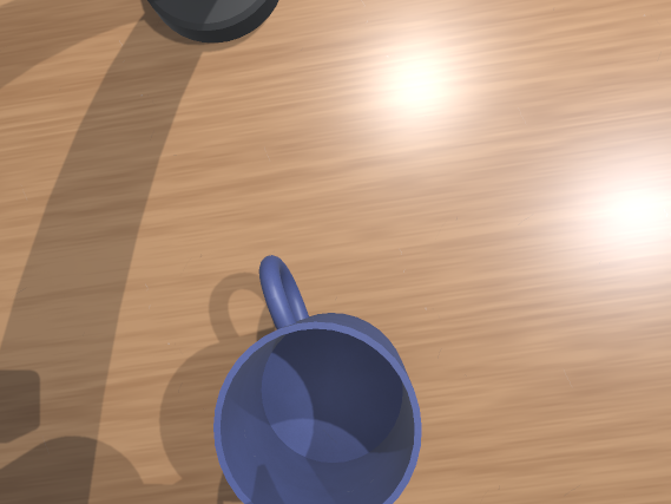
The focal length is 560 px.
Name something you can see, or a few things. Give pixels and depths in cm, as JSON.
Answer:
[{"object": "mug", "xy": [316, 416], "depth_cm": 32.8}]

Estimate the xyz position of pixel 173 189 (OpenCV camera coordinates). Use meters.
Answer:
(-0.101, -0.039, 0.347)

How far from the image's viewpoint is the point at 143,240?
347 mm

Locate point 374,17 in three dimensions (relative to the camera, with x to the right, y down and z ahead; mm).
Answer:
(24, -147, 347)

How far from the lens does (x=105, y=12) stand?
0.36 m

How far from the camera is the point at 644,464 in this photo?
0.32 m

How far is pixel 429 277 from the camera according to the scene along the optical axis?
33.4cm

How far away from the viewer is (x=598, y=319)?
0.33 meters

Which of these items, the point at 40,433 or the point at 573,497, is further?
the point at 40,433

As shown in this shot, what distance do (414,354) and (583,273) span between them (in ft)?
0.36

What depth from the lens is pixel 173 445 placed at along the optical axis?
0.34m

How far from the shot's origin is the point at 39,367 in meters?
0.34

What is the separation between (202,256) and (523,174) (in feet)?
0.66

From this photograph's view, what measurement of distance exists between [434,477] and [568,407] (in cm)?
8.8

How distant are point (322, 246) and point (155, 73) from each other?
15.4cm

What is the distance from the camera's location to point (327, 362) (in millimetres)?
330
